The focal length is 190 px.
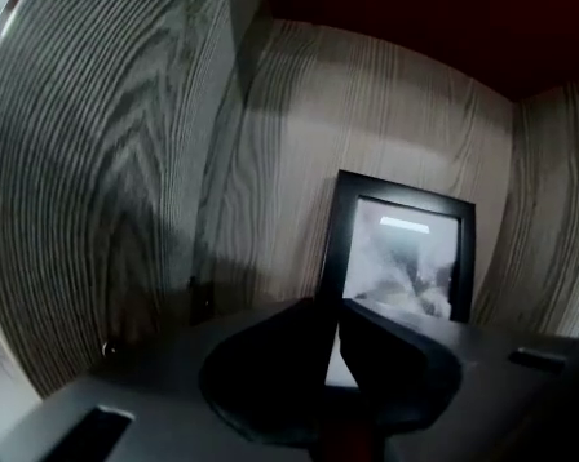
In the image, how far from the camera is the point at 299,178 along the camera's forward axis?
13.4 cm

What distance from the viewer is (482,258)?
0.416 feet

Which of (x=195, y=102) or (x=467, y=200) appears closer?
(x=195, y=102)

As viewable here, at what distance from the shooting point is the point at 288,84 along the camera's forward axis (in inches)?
4.71

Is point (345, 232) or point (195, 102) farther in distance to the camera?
point (345, 232)

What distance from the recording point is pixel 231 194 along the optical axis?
141mm

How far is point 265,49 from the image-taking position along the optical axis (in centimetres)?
11.5

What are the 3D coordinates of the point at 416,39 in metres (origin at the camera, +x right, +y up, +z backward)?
(0.091, 0.144, -0.085)

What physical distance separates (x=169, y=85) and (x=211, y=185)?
0.217ft

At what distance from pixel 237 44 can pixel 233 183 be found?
0.092 metres

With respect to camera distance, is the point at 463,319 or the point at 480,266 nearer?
the point at 463,319

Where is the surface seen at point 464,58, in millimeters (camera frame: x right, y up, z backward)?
(133, 134, -79)

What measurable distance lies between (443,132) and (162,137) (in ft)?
0.594

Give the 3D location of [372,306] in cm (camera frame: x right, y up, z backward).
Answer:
(4.2, -4.1, -9.5)

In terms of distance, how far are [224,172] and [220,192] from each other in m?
0.015

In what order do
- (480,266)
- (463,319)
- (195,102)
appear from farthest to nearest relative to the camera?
(480,266)
(463,319)
(195,102)

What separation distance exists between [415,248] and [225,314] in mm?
158

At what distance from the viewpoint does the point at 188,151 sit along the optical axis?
8.8 cm

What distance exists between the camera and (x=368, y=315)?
8.3 centimetres

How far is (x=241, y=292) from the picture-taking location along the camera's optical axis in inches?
6.24

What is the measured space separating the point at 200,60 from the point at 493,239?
9.82 inches

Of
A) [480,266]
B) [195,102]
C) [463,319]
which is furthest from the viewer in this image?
[480,266]

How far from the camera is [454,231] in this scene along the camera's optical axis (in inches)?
4.31
